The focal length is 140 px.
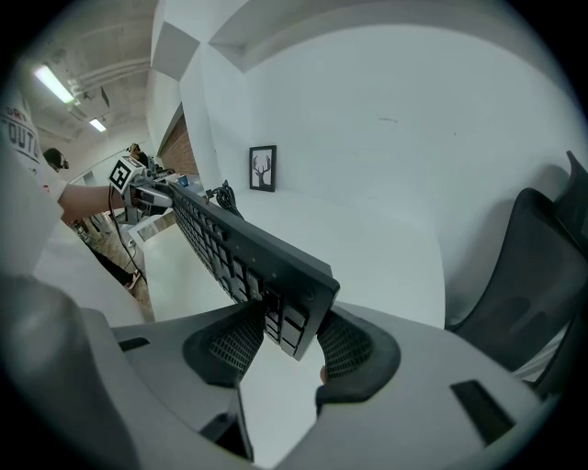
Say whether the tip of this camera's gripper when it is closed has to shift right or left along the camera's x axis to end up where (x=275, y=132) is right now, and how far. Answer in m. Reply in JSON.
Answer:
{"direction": "left", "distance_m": 0.066}

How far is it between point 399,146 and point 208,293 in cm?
54.8

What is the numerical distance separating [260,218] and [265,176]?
0.27m

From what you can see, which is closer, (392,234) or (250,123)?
(392,234)

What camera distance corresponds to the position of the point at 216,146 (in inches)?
19.18

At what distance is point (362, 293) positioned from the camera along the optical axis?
0.729ft

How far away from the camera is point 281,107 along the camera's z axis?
0.41m

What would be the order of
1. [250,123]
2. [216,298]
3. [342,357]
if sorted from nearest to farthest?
1. [342,357]
2. [216,298]
3. [250,123]

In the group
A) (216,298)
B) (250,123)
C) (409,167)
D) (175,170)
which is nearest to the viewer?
(216,298)

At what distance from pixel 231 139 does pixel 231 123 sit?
0.247ft

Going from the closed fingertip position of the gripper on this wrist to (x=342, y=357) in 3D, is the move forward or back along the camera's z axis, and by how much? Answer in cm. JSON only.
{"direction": "back", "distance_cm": 4.3}

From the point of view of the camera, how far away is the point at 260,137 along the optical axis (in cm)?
54.8

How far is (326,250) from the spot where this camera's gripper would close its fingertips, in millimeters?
223

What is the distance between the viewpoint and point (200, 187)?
0.90m

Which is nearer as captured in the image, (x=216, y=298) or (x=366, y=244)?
(x=216, y=298)

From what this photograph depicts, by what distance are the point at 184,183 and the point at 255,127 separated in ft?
2.74

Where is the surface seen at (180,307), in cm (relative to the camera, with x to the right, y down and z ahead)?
(-20.8, 13.9, 19.6)

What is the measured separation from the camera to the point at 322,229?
0.37 metres

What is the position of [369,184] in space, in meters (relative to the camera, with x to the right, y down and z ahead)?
(0.234, -0.143, 0.382)

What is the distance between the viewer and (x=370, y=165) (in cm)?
35.2

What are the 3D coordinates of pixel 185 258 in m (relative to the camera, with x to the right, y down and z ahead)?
(-0.268, 0.066, 0.291)

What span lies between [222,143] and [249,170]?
0.18 meters

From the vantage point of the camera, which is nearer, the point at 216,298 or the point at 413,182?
the point at 216,298

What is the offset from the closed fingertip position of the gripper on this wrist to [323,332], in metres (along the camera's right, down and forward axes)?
(0.028, 0.017, -0.024)

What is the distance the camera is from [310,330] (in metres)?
0.08

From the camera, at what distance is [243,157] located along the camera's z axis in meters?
0.60

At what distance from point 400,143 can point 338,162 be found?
190 mm
